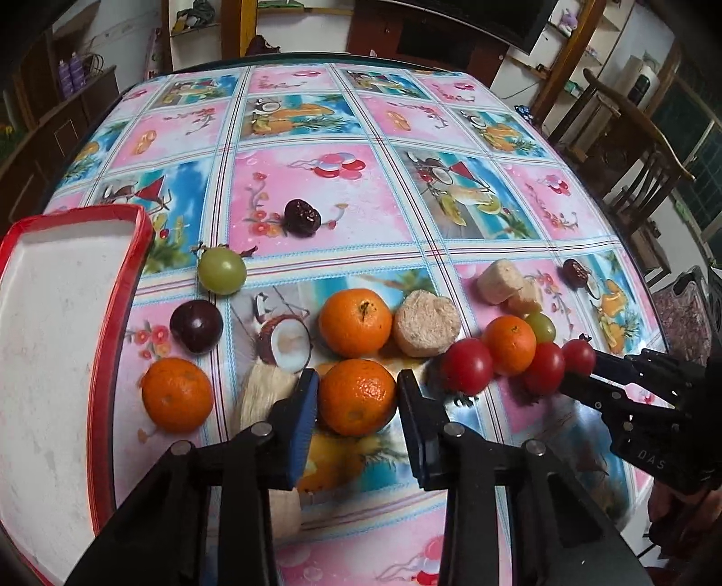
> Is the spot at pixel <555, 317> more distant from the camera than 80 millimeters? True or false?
True
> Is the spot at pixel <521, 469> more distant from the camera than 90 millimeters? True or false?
False
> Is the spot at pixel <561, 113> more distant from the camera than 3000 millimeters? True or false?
False
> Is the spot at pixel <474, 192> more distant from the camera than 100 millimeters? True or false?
True
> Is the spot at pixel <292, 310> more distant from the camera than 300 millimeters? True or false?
False
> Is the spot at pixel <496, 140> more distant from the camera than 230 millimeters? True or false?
True
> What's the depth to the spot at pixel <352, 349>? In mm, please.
128 millimeters
